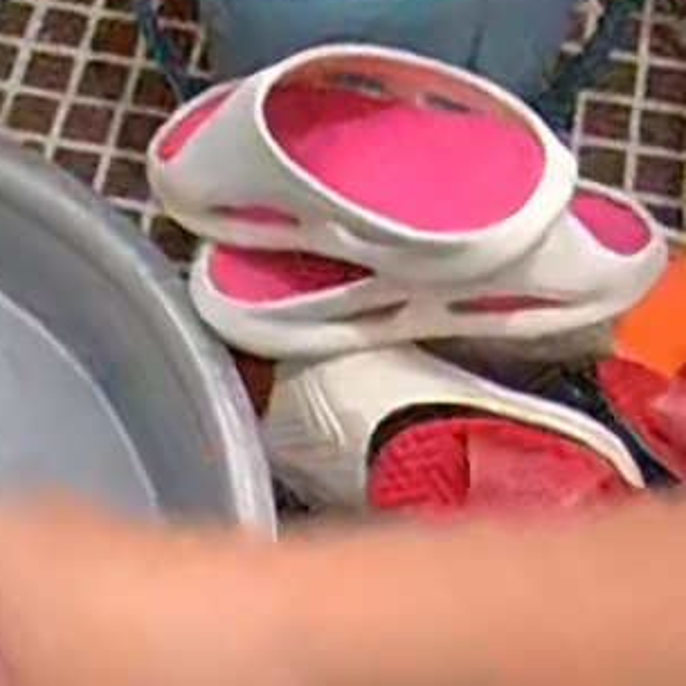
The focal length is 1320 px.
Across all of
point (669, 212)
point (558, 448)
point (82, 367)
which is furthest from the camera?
point (669, 212)

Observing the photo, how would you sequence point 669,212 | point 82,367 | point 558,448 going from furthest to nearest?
point 669,212, point 82,367, point 558,448

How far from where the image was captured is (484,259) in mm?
656

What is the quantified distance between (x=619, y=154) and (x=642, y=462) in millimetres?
345

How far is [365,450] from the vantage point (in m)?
0.746

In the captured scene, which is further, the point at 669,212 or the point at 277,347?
the point at 669,212

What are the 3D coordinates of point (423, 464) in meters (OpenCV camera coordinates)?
(0.043, 0.066, 0.711)

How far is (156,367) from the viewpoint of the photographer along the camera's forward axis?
0.836m

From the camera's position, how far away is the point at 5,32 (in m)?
1.073

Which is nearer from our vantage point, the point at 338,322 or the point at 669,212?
the point at 338,322

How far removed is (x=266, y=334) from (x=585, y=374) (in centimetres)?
19.0

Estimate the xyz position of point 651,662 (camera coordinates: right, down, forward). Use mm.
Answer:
(77, 80, 332)

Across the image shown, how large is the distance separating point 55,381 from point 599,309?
1.126 feet

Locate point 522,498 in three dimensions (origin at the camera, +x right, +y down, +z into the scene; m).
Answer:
(0.096, 0.084, 0.713)

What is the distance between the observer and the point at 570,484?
28.65 inches

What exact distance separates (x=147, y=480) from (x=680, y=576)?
551mm

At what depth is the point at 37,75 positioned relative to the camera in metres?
1.051

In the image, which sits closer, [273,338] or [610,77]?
[273,338]

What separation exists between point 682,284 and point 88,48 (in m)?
0.490

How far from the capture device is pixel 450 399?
755 millimetres

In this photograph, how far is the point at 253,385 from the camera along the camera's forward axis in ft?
2.522

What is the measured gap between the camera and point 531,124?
0.662 metres

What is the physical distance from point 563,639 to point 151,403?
0.529 m
